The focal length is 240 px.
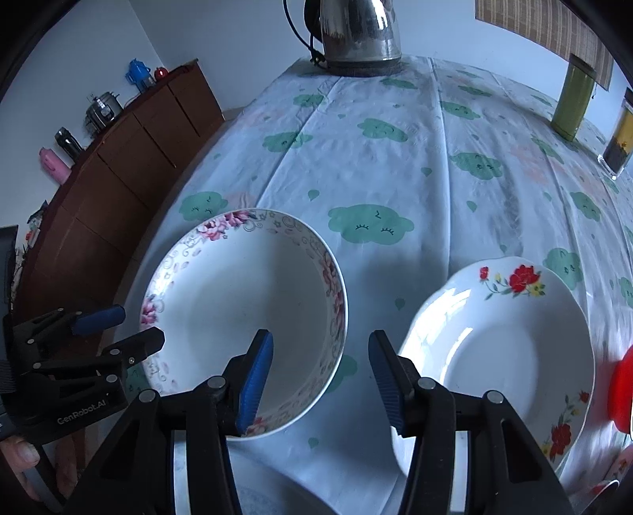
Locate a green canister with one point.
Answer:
[573, 99]

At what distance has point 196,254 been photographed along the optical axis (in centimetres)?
19.7

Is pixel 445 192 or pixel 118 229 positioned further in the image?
pixel 118 229

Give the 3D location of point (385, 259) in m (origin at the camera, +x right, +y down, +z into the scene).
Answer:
(0.051, -0.010, 0.182)

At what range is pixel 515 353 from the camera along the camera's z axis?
130mm

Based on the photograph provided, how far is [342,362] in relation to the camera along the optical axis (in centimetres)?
15.7

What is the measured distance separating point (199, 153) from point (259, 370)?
2255 millimetres

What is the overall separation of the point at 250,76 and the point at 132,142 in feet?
3.60

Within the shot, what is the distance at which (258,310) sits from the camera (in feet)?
0.60

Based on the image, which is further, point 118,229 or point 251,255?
point 118,229

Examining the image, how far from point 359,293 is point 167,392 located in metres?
0.17

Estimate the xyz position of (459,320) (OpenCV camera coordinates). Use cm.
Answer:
(9.2, 3.1, 13.8)

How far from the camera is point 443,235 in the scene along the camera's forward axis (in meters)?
0.18

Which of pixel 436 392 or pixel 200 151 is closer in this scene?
pixel 436 392

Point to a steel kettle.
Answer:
[356,31]

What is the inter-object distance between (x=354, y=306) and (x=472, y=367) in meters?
0.10

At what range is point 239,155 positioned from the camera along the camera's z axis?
0.28 m

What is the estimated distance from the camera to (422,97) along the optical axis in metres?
0.28

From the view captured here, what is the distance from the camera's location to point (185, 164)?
169.4cm
